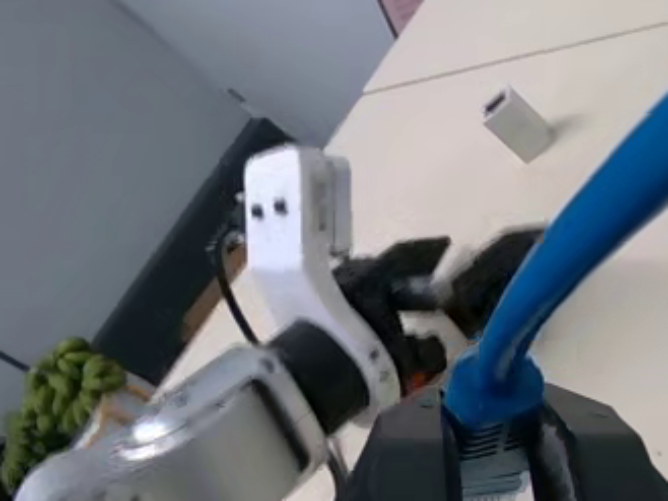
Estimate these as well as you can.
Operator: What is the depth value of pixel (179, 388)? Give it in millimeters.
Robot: 298
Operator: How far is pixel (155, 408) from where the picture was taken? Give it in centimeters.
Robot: 29.8
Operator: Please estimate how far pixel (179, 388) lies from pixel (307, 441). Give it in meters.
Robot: 0.052
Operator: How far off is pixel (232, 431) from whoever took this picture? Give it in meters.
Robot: 0.275
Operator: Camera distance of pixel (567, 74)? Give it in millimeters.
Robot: 453
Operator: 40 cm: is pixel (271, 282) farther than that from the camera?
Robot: No.
